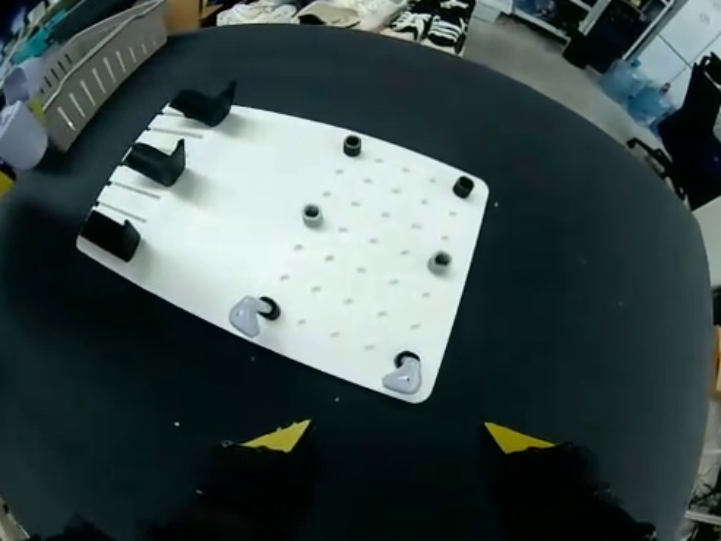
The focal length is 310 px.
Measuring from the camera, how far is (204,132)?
0.696ft

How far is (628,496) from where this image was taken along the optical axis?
5.27 inches

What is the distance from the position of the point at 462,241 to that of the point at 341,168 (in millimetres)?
94

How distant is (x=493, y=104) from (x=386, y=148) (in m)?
0.14

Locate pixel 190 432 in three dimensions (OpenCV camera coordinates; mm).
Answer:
(-108, 93, 149)

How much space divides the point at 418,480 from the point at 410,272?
0.12 m

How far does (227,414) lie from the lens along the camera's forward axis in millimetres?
155

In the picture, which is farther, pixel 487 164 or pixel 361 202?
pixel 487 164

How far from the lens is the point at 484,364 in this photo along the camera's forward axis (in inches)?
6.72

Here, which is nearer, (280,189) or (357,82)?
(280,189)

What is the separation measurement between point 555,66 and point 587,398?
2596mm

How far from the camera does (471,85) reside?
0.853ft

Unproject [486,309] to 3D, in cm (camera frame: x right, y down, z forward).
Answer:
(7.9, 2.4, 18.2)

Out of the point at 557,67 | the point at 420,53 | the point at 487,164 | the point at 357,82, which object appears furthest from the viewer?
the point at 557,67

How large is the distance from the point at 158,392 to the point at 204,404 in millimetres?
36

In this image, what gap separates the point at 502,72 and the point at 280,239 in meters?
2.00

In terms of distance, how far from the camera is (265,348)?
168mm

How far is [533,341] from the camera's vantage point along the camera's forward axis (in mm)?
177

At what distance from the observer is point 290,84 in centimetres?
24.4

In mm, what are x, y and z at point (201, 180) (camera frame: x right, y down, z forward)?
(-116, -67, 196)

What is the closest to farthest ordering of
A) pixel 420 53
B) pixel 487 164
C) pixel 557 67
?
1. pixel 487 164
2. pixel 420 53
3. pixel 557 67

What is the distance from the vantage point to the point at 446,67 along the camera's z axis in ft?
0.88

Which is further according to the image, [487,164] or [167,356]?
[487,164]
